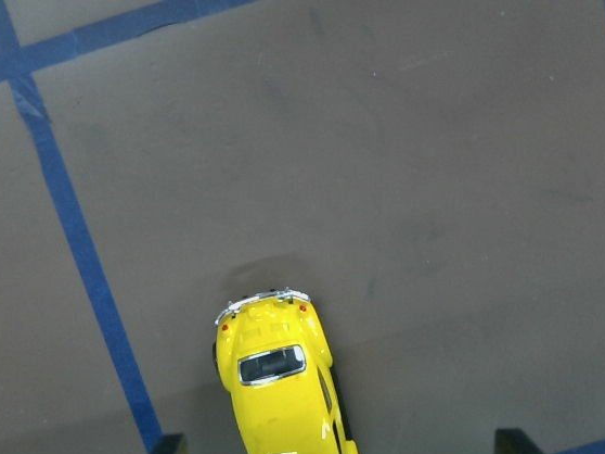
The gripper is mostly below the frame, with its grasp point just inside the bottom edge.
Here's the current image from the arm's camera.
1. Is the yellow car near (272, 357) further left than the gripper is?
yes
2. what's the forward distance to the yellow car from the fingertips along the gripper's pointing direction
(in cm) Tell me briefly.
3.7 centimetres forward.
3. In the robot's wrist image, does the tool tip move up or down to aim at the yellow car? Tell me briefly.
Up in the wrist-cam view.
